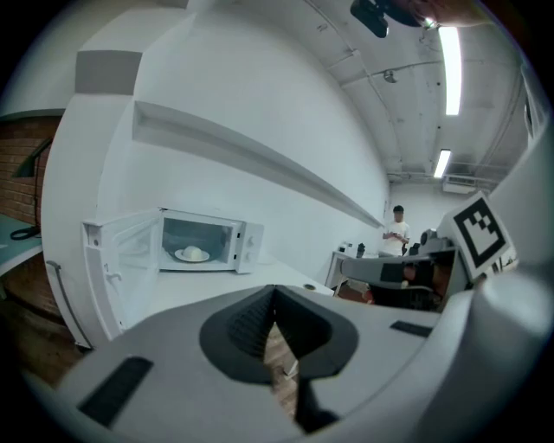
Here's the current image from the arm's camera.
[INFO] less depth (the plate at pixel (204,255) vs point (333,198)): the plate at pixel (204,255)
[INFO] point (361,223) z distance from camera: 220.8 centimeters
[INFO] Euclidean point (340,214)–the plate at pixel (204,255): 162.7 centimeters
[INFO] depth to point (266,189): 92.8 centimeters
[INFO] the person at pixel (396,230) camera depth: 177.4 centimeters
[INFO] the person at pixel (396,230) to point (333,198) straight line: 147.6 centimeters
